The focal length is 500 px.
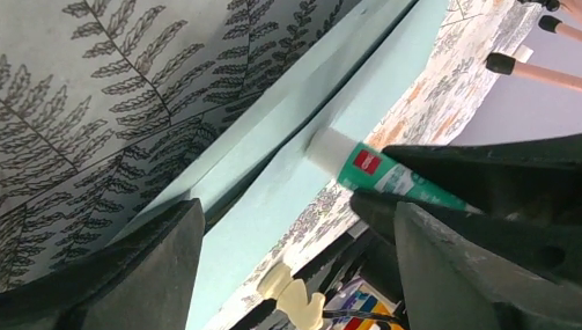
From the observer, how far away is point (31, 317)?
0.063 metres

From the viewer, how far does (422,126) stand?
42.5 centimetres

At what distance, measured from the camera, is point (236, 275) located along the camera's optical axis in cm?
23.5

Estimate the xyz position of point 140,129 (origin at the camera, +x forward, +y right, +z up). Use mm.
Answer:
(110, -33, 8)

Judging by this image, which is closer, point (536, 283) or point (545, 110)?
point (536, 283)

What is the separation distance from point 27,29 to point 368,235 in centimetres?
49.3

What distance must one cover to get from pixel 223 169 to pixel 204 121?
0.091 ft

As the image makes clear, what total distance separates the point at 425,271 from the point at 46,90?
0.274ft

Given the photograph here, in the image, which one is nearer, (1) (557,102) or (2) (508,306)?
(2) (508,306)

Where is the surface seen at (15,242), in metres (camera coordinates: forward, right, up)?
(0.101, -0.055, -0.015)

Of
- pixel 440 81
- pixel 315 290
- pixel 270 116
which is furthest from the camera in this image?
pixel 315 290

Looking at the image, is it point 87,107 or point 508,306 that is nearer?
point 508,306

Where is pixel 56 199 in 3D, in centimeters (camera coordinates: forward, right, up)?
(10.2, -4.8, -0.7)

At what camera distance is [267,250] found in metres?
0.254

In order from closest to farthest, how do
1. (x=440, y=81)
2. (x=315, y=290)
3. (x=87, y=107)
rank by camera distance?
(x=87, y=107) → (x=440, y=81) → (x=315, y=290)

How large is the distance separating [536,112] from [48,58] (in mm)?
779

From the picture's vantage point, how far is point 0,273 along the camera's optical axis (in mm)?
103

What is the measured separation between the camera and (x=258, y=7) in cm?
11.7

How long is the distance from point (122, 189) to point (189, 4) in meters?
0.048

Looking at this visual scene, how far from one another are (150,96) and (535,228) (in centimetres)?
11.2

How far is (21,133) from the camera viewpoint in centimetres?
8.5

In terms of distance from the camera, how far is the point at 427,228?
116mm

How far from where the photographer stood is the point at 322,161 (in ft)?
0.654
